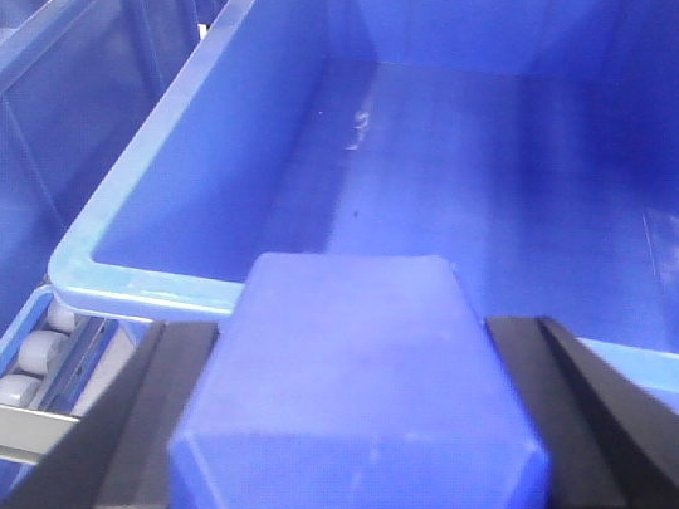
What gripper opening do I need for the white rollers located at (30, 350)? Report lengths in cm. Approx. 2.6 centimetres.
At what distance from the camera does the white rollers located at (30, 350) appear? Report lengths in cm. Approx. 44.0 centimetres.
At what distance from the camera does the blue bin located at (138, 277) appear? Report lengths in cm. Approx. 27.2 centimetres.
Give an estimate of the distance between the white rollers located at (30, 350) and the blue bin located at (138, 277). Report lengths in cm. Approx. 22.7 centimetres.
